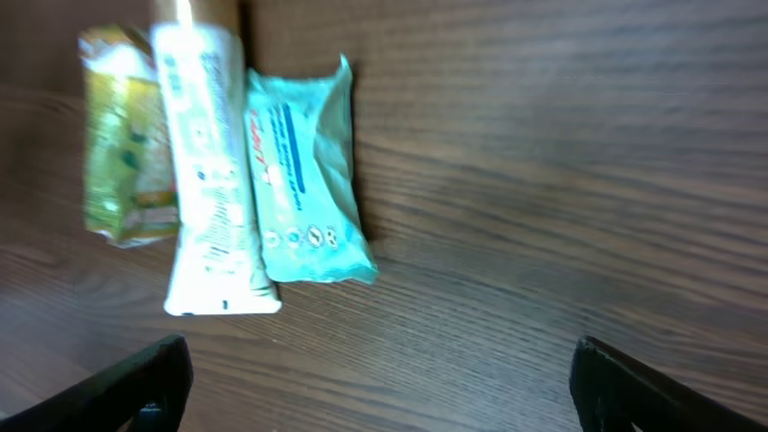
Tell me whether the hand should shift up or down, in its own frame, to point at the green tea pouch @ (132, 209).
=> Shift down.
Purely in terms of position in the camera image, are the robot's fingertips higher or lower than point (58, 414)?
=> In the camera image, the robot's fingertips appear higher than point (58, 414).
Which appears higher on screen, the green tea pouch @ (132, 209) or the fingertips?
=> The green tea pouch @ (132, 209) is higher in the shot.
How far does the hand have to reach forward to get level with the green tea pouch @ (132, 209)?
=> 16.2 centimeters more.
